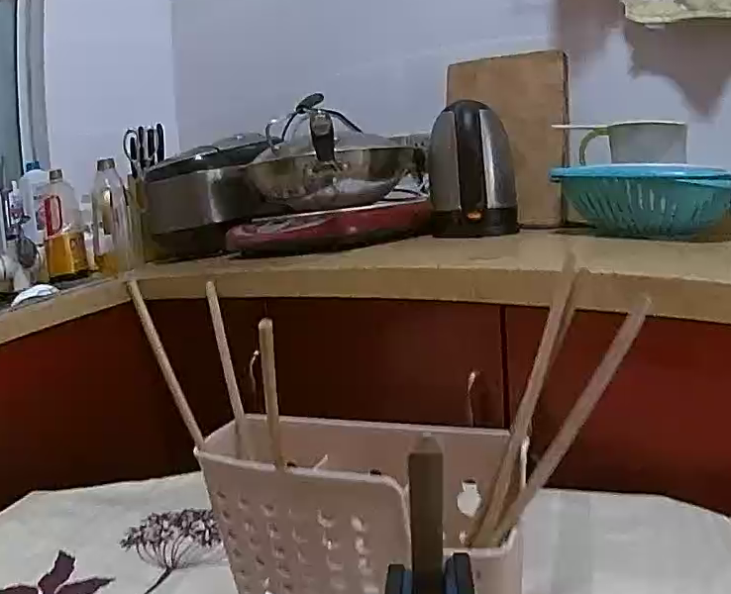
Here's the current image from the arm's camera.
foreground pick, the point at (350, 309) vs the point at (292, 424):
the point at (292, 424)
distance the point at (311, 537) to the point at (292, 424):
3.2 in
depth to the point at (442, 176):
38.9 in
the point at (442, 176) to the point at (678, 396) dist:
22.3 in
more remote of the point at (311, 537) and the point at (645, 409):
the point at (645, 409)
